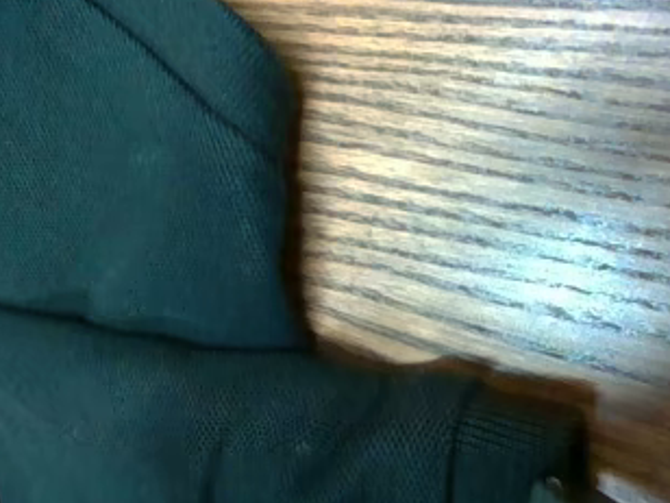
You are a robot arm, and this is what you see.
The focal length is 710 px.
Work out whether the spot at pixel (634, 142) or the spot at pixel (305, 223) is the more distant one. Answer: the spot at pixel (305, 223)
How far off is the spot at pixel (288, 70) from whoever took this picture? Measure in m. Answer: about 0.133 meters
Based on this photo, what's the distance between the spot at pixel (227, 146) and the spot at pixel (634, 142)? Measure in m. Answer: about 0.065 meters
